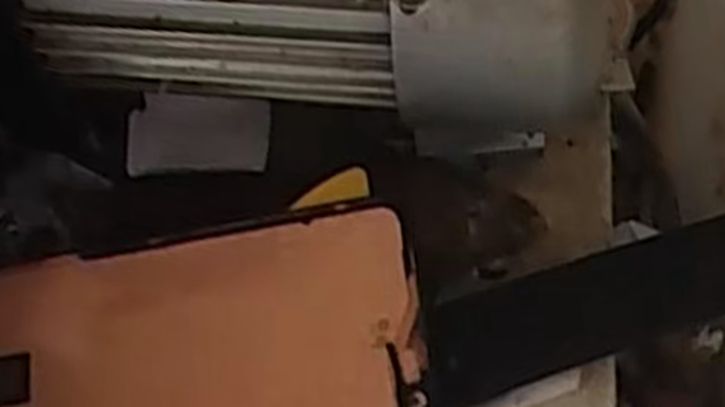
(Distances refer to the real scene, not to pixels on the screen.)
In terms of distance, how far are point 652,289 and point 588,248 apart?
2.5cm

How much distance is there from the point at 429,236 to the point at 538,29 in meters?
0.086

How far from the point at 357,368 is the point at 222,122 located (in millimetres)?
110

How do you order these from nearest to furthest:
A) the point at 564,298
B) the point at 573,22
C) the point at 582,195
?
the point at 573,22 → the point at 564,298 → the point at 582,195

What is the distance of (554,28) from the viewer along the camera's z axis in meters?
0.286

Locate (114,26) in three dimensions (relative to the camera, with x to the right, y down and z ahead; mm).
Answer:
(-68, -49, 318)

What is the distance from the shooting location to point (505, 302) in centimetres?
35.1

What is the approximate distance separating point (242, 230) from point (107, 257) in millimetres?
42

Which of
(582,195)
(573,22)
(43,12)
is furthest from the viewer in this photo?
(582,195)

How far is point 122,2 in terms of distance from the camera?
1.032ft

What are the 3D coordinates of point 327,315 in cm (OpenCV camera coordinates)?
(-1.0, 3.2, 32.5)

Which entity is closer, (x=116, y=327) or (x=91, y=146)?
(x=116, y=327)

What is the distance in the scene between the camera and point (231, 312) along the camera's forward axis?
1.091ft

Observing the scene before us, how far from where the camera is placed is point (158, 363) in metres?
0.332

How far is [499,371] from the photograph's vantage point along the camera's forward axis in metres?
0.342

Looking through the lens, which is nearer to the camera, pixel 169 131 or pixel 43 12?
pixel 43 12

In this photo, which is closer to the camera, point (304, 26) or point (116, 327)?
point (304, 26)

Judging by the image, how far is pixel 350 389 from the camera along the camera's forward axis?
31.5 centimetres

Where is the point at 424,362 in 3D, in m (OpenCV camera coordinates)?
(0.018, 0.045, 0.316)

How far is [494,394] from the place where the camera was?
0.340 m

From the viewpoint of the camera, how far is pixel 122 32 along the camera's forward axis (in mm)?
318

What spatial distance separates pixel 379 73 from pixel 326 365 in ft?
0.277

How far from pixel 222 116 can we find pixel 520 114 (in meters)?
0.112
